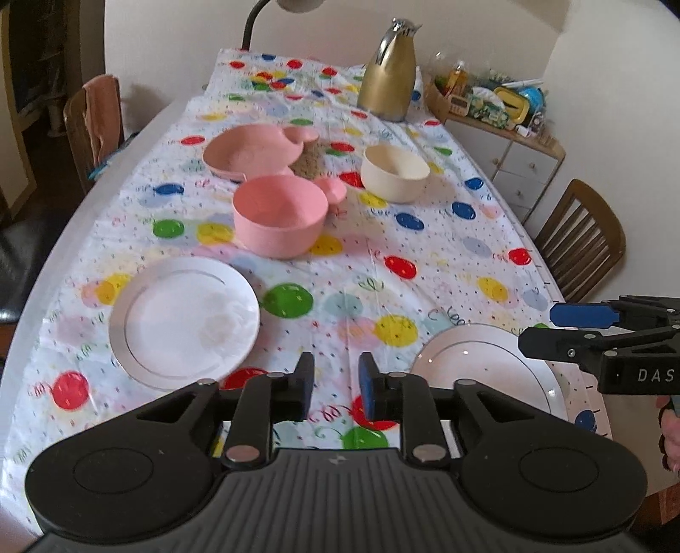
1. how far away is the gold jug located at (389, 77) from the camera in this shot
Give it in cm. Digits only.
65.5
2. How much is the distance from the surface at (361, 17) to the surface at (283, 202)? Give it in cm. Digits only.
94.9
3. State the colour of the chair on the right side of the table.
The chair on the right is brown.
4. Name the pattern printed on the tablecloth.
Colourful balloons
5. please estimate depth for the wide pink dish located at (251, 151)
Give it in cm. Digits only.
51.4
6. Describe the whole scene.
A long table with a brightly patterned cloth holds two white plates, some pink dishes, a cream bowl and a metallic jug. Wooden chairs stand on either side, and a small cabinet with clutter on top is against the wall at the back right. Black gripper jaws reach in from the bottom, and part of another black device shows at the right edge.
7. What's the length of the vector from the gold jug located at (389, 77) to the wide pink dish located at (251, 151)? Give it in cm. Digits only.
41.6
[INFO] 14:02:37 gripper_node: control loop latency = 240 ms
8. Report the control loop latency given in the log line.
The control loop latency is 240 ms.
